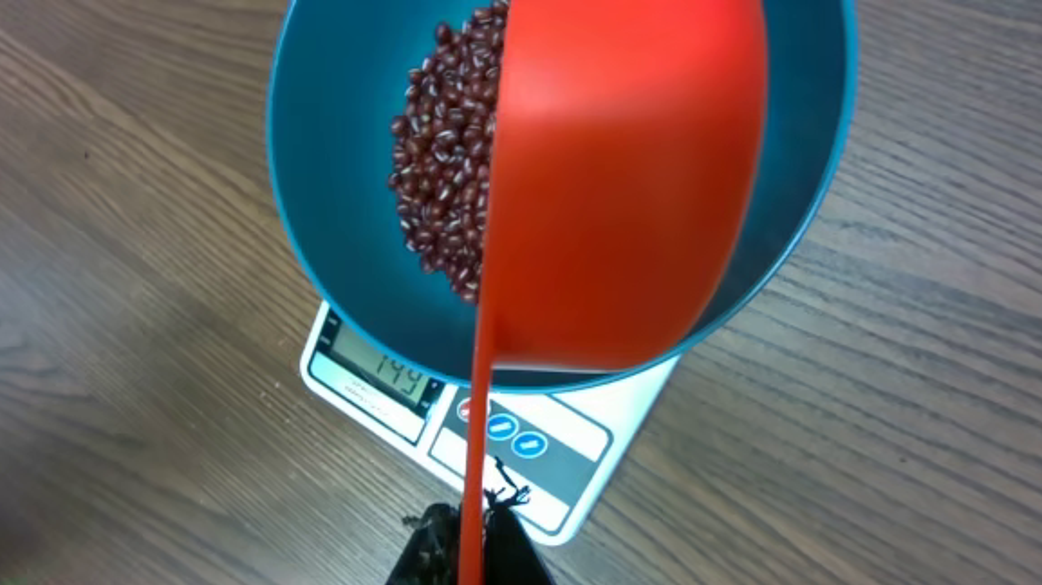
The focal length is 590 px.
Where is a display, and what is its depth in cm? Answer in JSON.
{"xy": [378, 371], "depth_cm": 27.4}
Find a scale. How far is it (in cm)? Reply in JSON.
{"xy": [558, 434], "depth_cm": 24.3}
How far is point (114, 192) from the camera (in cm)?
34.5
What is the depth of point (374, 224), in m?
0.217
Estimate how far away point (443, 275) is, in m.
0.220
